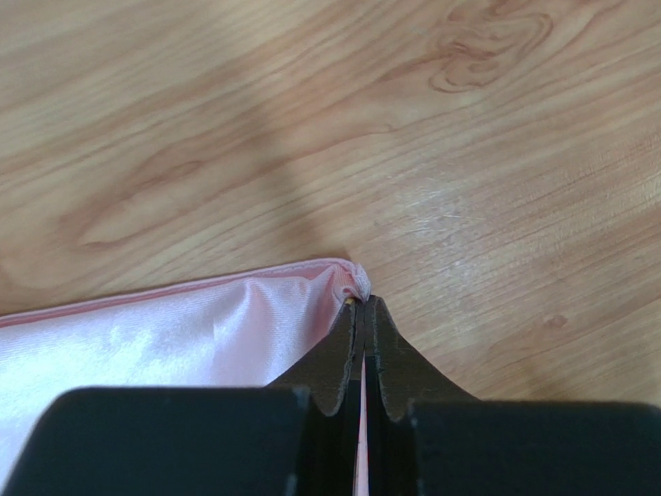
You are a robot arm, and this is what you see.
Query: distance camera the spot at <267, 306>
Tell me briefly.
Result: The depth is 15.6 cm.
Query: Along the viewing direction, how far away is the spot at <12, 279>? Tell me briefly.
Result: 15.2 cm from the camera.
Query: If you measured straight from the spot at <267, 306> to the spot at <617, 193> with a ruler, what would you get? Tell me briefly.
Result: They're about 13.3 cm apart.
